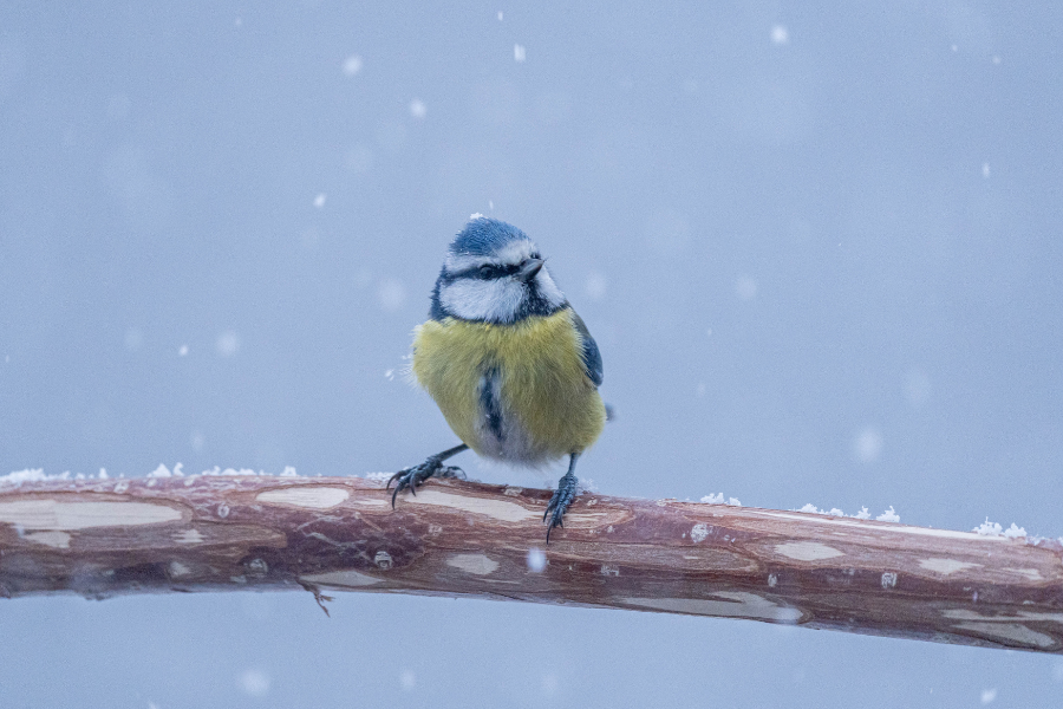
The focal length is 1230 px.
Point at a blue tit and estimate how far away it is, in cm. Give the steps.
Location: (506, 362)
Edges: (477, 215), (548, 541)
Size in the image = sqrt((548 - 477)^2 + (541 - 215)^2) = 334 px
Real size ≈ 8.6 cm
Distance = focal length * real size / size in the image = 1230 * 8.6 / 334 = 31.7 cm
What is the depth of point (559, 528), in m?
0.298
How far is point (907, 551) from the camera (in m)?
0.281
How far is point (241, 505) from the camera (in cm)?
30.4
